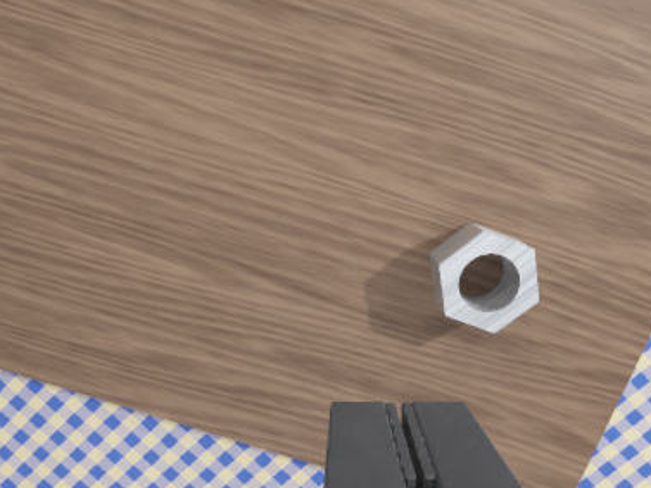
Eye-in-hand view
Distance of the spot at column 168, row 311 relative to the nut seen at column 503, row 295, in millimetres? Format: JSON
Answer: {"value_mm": 124}
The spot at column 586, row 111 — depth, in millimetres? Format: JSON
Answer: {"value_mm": 207}
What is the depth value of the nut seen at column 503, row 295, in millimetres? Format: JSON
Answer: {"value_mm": 211}
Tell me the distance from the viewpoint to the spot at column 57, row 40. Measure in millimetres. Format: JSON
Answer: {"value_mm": 196}
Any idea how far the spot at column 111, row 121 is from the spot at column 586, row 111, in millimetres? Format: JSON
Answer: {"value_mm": 167}
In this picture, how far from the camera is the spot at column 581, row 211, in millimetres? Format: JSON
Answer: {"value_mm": 214}
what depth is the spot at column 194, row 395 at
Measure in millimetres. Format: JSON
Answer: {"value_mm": 226}
